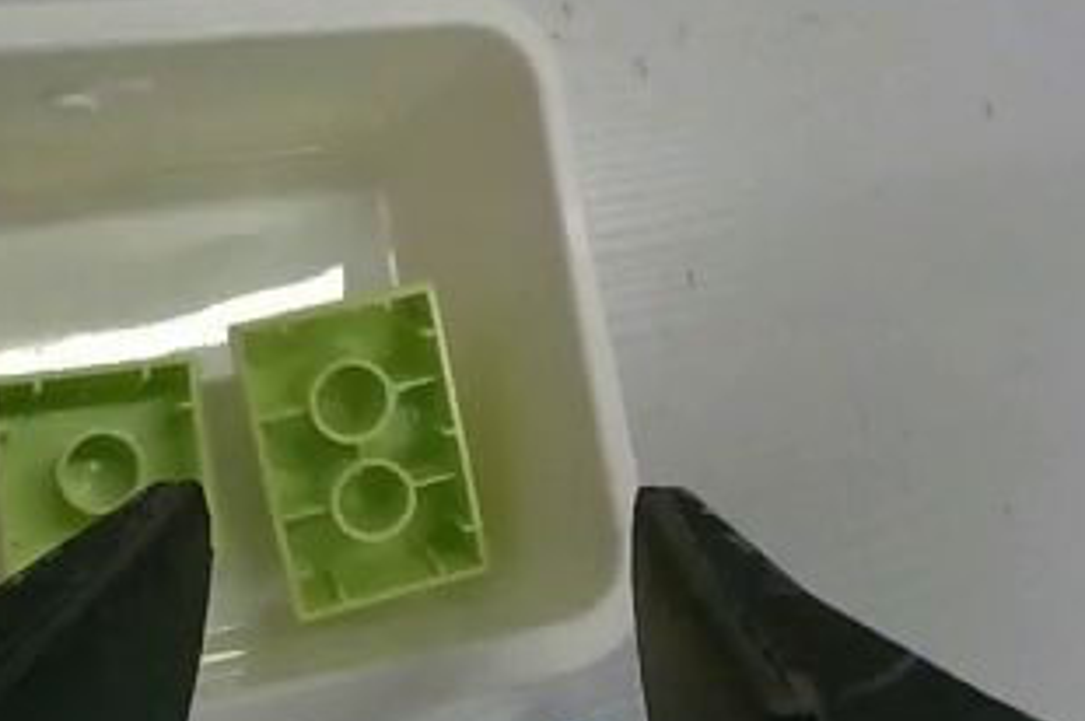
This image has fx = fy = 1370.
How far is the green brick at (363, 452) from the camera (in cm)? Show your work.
Actual size ≈ 4.7 cm
Edges: (331, 309), (395, 596)
Size in the image = √((395 − 331)² + (596 − 309)²) = 294 px
Distance from the camera = focal length × actual size ÷ size in the image = 1370 × 4.7 ÷ 294 = 21.9 cm
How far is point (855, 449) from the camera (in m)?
0.28
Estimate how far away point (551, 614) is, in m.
0.20
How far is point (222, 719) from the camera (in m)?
0.17
